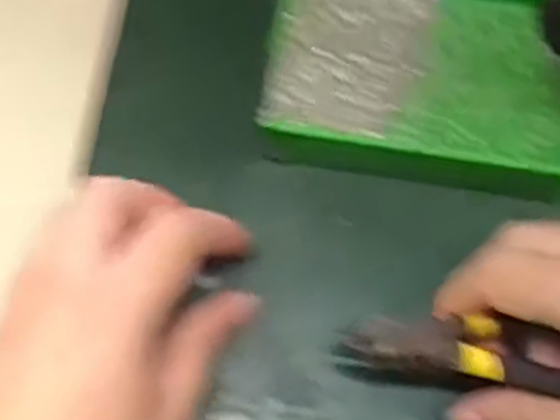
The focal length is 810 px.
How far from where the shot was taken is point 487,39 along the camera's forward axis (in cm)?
35.3

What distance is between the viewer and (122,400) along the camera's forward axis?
268mm

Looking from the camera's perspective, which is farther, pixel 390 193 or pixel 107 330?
pixel 390 193

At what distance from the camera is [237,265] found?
35.1cm

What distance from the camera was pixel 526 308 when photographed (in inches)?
11.08

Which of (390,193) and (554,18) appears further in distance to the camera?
(390,193)

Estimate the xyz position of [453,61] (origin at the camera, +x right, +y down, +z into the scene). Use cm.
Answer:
(7.6, -6.5, 35.8)

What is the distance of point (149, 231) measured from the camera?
289mm

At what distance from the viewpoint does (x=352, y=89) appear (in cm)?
34.6

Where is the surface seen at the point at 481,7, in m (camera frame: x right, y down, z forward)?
(0.086, -0.086, 0.350)

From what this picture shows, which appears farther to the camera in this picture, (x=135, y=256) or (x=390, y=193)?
(x=390, y=193)

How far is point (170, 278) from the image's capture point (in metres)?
0.28

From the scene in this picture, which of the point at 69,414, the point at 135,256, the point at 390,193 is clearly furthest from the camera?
the point at 390,193

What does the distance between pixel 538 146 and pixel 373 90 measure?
0.07 metres

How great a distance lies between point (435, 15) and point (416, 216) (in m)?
0.09

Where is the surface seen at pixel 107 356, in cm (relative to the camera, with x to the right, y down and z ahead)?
(-5.7, 4.9, 26.5)

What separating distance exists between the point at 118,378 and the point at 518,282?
0.14 meters

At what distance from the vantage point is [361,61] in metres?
0.35

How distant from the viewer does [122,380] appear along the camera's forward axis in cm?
26.8

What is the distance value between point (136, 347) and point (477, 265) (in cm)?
12.8

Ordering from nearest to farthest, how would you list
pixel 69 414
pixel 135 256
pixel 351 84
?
1. pixel 69 414
2. pixel 135 256
3. pixel 351 84

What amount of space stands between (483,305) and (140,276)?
124 mm
